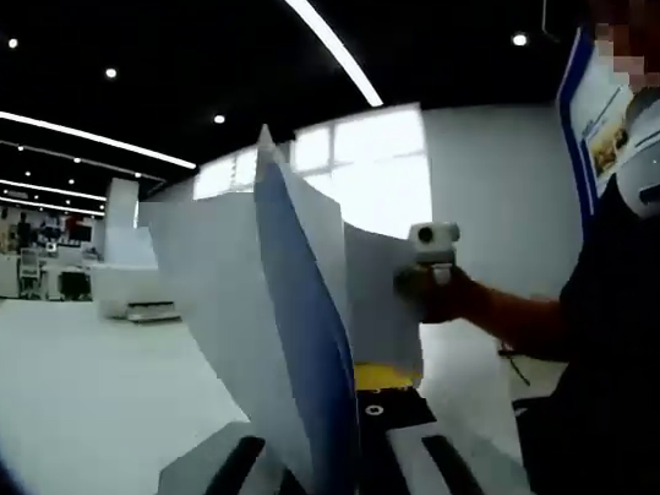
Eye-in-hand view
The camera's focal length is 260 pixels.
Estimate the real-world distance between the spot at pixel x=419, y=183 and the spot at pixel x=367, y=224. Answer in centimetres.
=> 73.2 centimetres
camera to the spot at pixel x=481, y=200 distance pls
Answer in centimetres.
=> 226.4 centimetres
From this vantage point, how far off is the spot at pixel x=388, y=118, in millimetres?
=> 2826 millimetres
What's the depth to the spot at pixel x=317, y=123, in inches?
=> 130.1 inches
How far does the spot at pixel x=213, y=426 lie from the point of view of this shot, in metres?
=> 0.208 metres
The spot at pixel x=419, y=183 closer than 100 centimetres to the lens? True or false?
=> false
